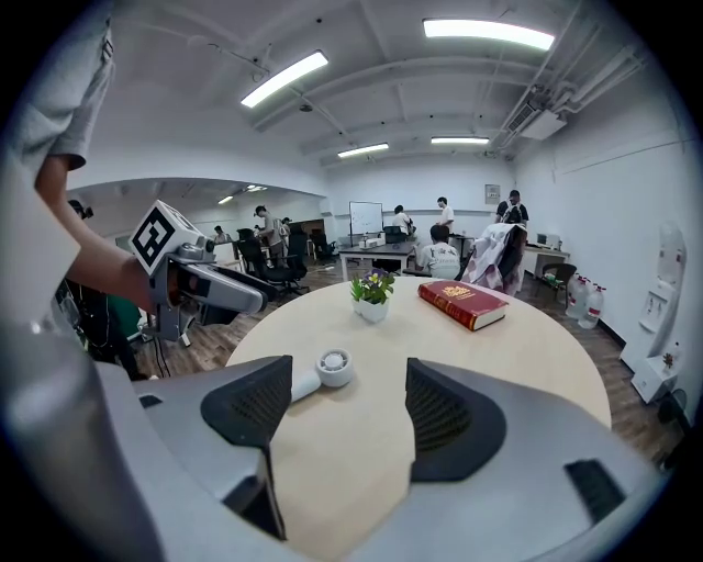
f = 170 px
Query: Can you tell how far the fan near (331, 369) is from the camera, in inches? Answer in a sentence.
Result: The distance between the lens and the fan near (331, 369) is 11.0in.
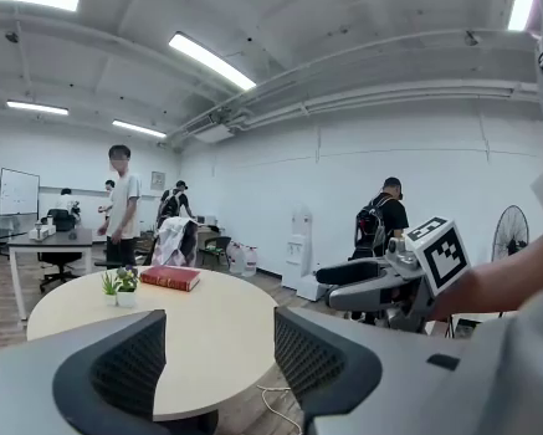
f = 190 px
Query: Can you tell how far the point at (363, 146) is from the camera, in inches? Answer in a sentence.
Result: The distance between the lens and the point at (363, 146) is 107.1in.
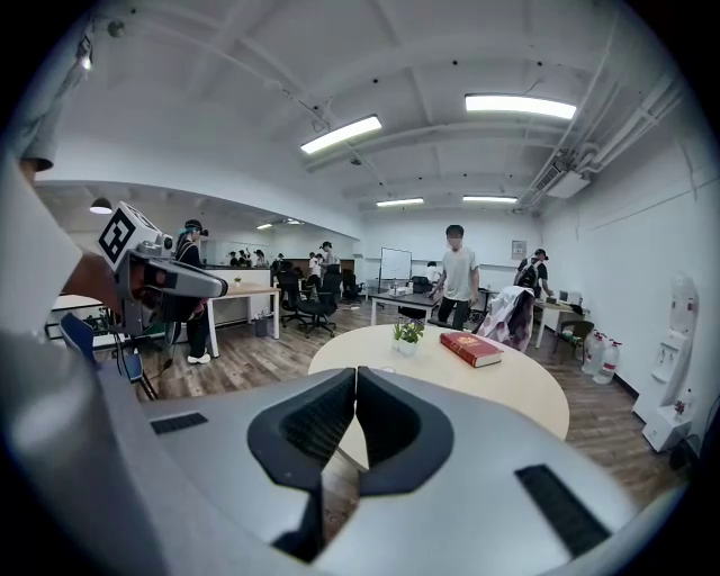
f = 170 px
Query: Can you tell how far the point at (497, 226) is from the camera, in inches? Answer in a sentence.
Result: The distance between the lens and the point at (497, 226) is 159.4in.
